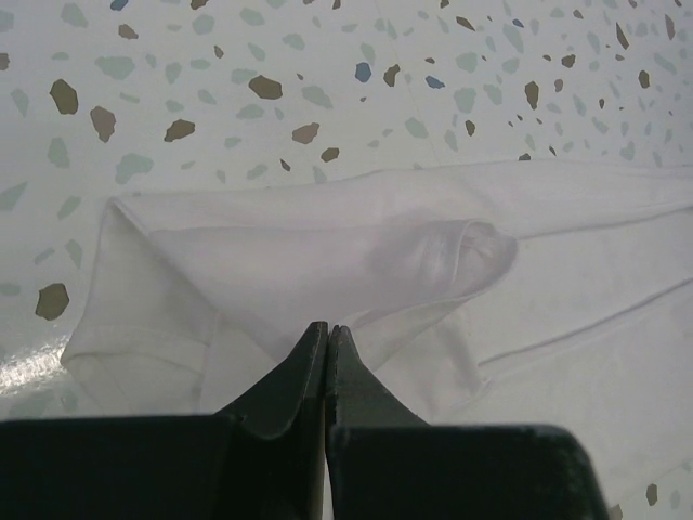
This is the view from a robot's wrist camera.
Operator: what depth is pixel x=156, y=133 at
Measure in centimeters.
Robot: Approx. 24.3 cm.
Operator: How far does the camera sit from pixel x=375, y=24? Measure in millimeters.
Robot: Approx. 305 mm.
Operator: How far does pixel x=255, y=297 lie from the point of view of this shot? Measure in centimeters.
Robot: Approx. 24.5 cm.
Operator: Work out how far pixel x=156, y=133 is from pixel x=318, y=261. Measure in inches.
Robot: Approx. 4.7 in.
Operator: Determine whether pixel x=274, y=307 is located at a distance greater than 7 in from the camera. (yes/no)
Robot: Yes.
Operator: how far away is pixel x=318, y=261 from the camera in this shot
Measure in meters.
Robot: Approx. 0.261 m.
